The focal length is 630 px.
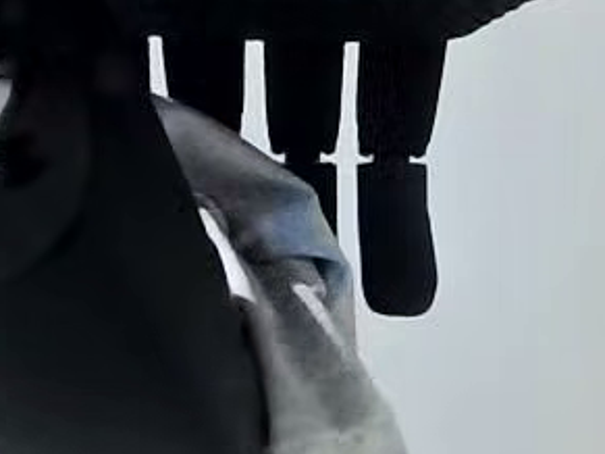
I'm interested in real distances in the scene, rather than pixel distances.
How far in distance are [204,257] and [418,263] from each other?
6.7cm

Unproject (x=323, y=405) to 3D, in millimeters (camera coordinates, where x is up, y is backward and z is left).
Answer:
(-24, -86, -3)

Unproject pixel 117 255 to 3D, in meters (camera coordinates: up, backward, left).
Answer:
(-0.003, -0.059, 0.018)

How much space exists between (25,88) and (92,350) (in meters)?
0.027

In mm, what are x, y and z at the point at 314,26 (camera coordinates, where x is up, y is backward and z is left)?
(24, -76, -1)

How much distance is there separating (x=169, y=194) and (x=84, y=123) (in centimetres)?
1.2

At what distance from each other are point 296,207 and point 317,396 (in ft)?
0.095

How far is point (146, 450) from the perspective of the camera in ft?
0.240

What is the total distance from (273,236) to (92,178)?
0.142ft

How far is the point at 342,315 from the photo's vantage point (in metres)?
0.093

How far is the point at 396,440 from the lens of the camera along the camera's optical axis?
9.0 centimetres

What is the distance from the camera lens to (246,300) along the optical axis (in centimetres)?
8.6

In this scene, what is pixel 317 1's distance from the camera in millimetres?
68

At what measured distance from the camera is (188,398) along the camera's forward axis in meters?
0.071

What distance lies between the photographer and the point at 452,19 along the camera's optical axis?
0.079 m

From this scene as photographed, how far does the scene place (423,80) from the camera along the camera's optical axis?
11.4 centimetres

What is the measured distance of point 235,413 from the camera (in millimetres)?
78
